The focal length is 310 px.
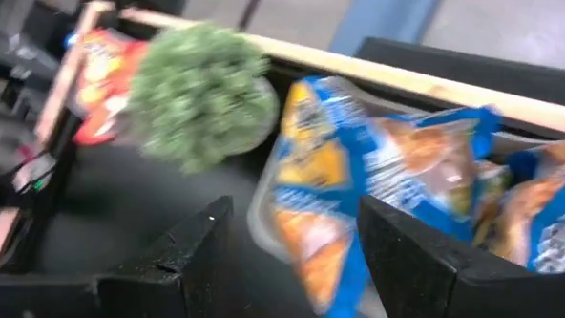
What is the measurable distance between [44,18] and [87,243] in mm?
1743

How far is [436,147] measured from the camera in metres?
0.190

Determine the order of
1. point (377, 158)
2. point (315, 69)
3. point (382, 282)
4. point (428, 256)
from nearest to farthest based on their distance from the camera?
point (428, 256) < point (382, 282) < point (377, 158) < point (315, 69)

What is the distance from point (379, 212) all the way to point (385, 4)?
1356mm

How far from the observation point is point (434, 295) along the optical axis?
0.066 m

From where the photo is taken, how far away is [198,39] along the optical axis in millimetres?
253

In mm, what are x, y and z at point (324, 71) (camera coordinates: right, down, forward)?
(43, -91, 321)

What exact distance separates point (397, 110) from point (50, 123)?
2.147ft

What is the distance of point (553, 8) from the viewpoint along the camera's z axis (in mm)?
957

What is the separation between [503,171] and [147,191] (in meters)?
0.407

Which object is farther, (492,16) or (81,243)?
(492,16)

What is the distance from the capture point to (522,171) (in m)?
0.201

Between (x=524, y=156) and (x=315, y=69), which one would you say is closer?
(x=524, y=156)

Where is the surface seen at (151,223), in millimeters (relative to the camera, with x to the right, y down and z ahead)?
(-179, 88, 416)

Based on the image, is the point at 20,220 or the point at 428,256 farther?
the point at 20,220

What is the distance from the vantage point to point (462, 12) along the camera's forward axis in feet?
3.549

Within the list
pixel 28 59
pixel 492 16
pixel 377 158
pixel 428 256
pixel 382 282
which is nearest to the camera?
pixel 428 256

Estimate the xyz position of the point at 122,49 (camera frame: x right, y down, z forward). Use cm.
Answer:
(-21.2, -14.5, 40.1)

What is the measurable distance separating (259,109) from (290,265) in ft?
0.504

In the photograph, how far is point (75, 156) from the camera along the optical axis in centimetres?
54.8

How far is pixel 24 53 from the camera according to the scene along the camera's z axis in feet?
4.797

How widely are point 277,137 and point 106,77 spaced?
0.251m

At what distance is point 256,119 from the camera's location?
10.62 inches
